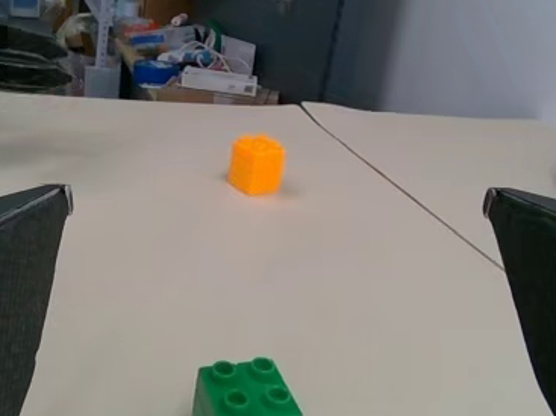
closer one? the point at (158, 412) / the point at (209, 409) The point at (209, 409) is nearer the lens.
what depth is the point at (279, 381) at About 22.9 cm from the camera.
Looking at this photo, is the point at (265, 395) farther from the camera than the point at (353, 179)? No
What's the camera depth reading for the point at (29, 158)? Approximately 46.6 cm.
